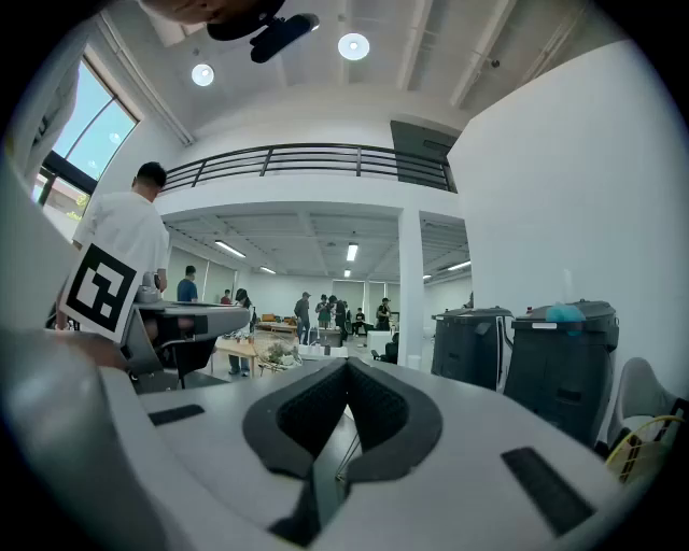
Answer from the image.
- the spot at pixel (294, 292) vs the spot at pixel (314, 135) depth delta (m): 3.3
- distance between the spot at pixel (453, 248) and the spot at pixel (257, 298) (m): 6.6
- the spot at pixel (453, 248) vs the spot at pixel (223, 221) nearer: spot at pixel (223, 221)
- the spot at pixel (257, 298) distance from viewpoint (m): 5.6
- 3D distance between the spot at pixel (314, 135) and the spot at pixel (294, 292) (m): 4.8
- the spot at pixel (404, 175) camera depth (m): 2.3
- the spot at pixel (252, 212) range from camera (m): 2.6
